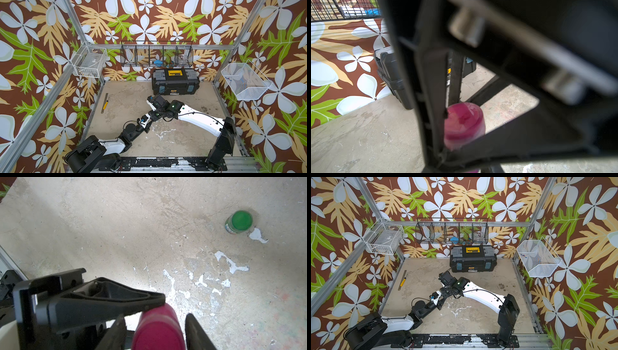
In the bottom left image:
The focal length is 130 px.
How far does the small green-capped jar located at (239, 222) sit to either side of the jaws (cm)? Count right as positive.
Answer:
13.8
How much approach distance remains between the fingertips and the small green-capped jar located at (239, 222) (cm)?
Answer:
15.2
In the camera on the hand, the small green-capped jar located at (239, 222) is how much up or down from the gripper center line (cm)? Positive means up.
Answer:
2.1
